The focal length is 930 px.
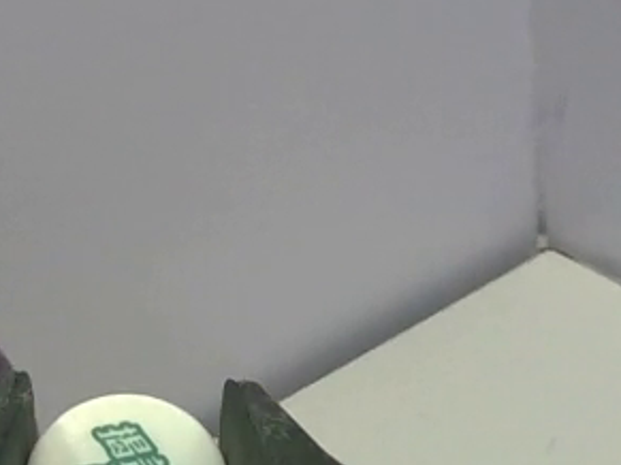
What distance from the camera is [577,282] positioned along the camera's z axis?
937 mm

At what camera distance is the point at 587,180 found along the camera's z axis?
35.75 inches

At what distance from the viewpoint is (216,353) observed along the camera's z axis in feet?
2.652

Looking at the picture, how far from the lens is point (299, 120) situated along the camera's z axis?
764 mm

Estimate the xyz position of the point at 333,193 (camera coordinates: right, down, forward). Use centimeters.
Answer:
(1.6, -3.3, 81.4)

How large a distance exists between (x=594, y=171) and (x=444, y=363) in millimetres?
219

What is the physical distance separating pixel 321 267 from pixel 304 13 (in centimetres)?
22.9

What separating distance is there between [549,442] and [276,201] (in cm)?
29.1

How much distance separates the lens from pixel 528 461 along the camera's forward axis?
761 millimetres

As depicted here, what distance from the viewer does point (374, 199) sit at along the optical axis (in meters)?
0.843

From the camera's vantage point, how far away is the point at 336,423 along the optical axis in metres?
0.823

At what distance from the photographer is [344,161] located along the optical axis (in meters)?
0.806

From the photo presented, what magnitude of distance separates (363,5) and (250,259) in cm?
22.3

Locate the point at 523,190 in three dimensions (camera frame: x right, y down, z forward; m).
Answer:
(0.200, -0.039, 0.950)

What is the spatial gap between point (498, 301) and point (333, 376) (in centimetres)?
17.8

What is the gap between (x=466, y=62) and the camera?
2.757 ft

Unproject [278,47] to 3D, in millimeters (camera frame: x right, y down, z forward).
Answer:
(-28, -141, 725)

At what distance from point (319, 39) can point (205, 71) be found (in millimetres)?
100
